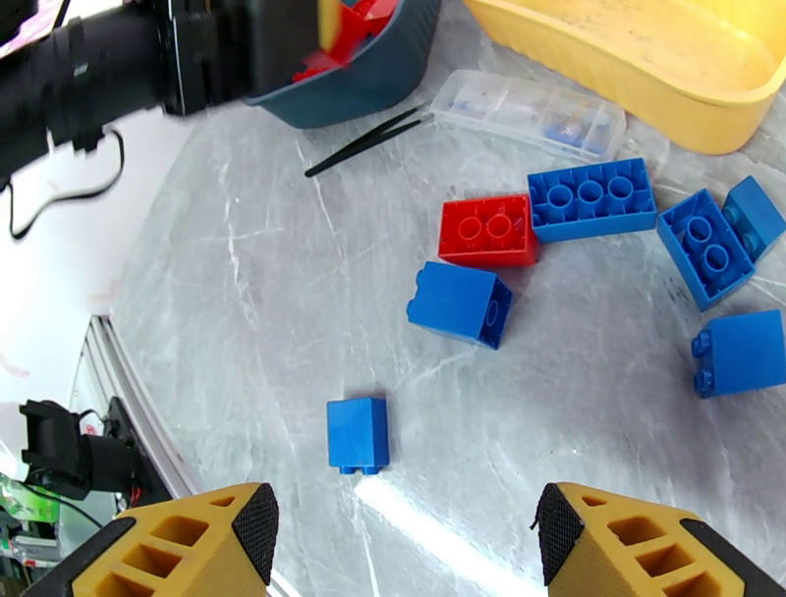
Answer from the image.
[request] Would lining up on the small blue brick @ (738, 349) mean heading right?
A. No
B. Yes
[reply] B
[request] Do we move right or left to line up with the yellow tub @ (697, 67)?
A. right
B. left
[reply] A
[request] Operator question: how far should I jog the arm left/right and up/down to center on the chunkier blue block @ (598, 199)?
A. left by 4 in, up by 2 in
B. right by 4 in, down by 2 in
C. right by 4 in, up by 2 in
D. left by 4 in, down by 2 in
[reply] C
